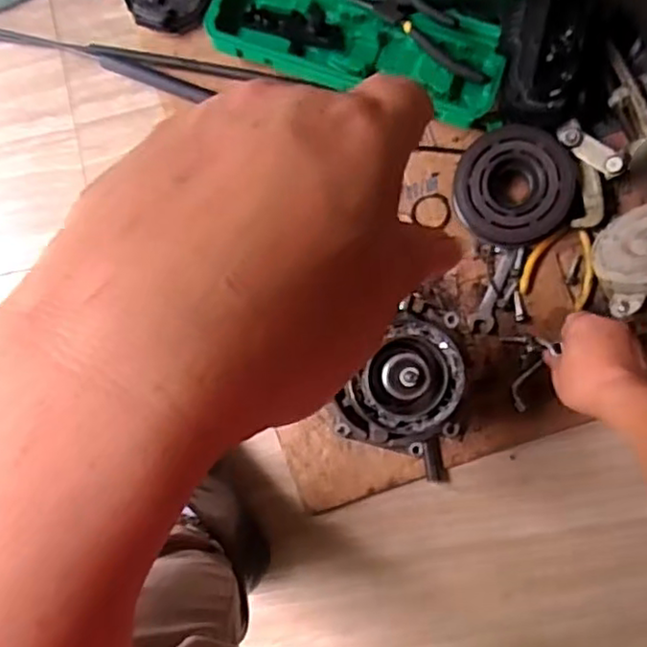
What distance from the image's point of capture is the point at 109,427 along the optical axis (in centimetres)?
11.7

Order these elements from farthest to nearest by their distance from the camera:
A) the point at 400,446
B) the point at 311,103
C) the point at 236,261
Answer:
the point at 400,446 → the point at 311,103 → the point at 236,261

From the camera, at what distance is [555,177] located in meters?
0.64

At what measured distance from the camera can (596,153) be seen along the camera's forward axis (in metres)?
0.64

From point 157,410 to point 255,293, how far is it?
0.03m

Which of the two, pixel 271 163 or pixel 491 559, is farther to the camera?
pixel 491 559

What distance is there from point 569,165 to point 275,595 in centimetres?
52.8

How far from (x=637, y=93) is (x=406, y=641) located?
1.885 feet

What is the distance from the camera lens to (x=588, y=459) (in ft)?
2.26

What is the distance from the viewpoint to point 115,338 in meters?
0.12

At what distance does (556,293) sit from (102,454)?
618 millimetres

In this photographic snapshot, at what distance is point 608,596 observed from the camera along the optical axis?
66.7 cm

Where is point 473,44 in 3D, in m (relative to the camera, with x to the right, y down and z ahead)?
(0.148, -0.275, 0.677)

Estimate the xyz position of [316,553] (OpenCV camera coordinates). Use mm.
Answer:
(-7, 248, 687)

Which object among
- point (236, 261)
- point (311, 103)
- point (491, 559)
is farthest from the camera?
point (491, 559)

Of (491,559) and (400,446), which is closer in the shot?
(400,446)

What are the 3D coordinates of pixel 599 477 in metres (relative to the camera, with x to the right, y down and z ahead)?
(0.289, 0.163, 0.682)

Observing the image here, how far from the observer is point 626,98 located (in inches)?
23.43

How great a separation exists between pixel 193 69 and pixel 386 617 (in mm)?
614

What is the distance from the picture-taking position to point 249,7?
2.263 feet

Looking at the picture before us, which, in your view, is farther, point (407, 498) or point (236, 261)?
point (407, 498)

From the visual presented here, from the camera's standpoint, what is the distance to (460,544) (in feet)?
2.19

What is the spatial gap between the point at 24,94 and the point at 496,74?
1.681 feet
